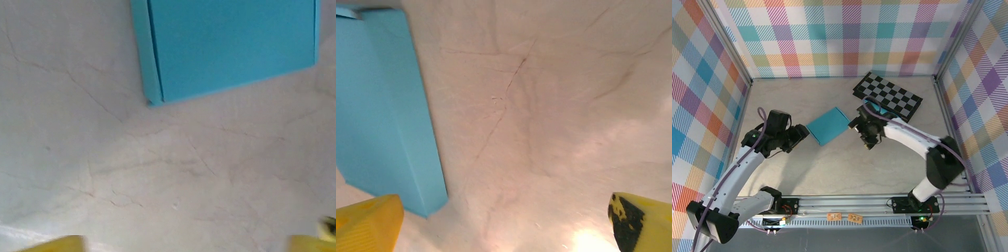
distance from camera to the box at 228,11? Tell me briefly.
Its depth is about 27.4 centimeters.
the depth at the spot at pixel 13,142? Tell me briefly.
It's roughly 23.4 centimeters from the lens.
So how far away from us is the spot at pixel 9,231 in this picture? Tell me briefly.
24.3 centimeters from the camera.
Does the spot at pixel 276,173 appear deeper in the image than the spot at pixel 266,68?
Yes
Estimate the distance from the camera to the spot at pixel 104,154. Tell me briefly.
It's about 27.0 centimeters away.
